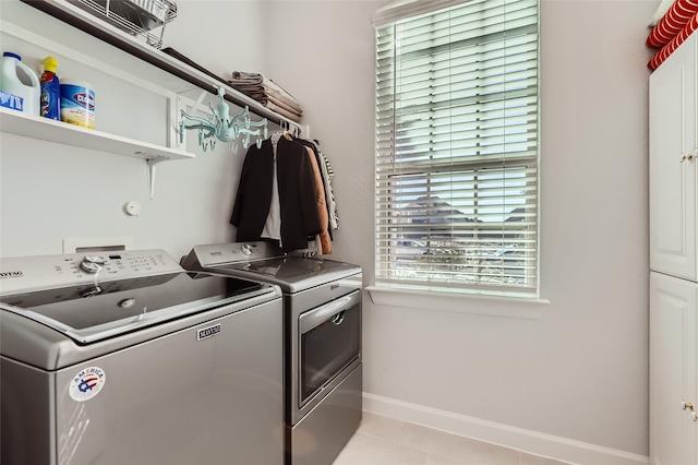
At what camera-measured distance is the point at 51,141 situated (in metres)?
1.20

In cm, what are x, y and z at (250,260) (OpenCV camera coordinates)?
(-57, 16, 188)

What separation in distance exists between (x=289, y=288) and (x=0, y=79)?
1.13 meters

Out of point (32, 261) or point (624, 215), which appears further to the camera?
point (624, 215)

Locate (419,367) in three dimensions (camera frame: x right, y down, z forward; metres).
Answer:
(0.44, 0.84, 2.00)

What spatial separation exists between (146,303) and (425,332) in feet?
5.05

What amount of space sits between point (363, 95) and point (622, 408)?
2233 mm

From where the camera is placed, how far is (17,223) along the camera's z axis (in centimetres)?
112

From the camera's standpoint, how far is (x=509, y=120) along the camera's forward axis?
179 centimetres

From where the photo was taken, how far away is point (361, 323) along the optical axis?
202cm

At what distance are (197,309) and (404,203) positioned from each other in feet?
4.61

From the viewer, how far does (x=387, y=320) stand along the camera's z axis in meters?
2.08

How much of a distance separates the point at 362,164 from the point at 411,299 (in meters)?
0.93

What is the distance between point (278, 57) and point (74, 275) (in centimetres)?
199

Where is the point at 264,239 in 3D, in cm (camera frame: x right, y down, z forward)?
(-56, 5, 212)

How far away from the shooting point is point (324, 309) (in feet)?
5.16

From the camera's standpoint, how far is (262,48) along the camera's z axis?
2.39m

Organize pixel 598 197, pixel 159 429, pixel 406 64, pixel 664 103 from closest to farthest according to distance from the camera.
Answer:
pixel 159 429, pixel 664 103, pixel 598 197, pixel 406 64

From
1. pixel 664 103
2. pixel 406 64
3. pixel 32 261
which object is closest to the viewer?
pixel 32 261

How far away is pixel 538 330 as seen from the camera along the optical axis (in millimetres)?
1723

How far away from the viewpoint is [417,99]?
201 cm

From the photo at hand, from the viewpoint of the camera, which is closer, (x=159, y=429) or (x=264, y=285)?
(x=159, y=429)
